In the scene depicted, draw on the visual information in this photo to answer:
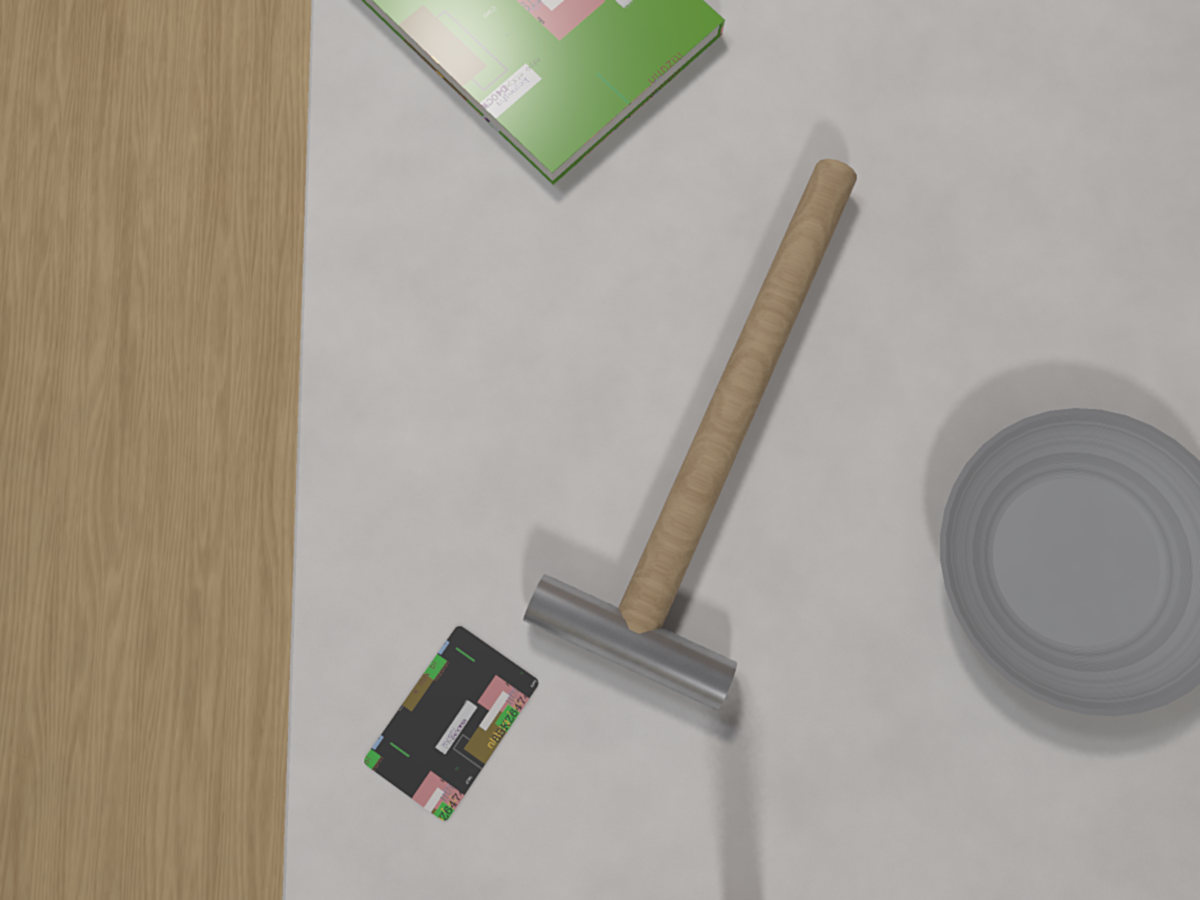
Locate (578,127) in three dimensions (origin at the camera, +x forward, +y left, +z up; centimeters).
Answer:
(58.3, 1.2, 18.6)

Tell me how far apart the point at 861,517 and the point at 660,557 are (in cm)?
11.7

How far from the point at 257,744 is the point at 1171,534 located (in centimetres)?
104.5

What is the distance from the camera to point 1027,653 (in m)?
0.53

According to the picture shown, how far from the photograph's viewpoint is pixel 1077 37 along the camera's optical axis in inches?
24.19

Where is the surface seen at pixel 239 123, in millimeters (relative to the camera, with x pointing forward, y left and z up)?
(1398, 498, 451)

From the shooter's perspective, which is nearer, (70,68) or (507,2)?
(507,2)

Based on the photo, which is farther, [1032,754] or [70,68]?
[70,68]

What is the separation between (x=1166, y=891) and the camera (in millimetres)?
516

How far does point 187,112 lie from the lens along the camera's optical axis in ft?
4.59

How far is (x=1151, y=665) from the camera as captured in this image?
0.53 m

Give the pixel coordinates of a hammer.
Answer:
[702, 476]

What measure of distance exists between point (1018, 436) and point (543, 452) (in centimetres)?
25.7

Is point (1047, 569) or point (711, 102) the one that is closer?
point (1047, 569)

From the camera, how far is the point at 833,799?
52.4cm

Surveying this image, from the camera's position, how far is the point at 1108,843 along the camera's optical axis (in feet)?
1.71

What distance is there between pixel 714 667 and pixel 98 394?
42.92 inches

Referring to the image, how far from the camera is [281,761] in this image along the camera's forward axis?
122.6cm
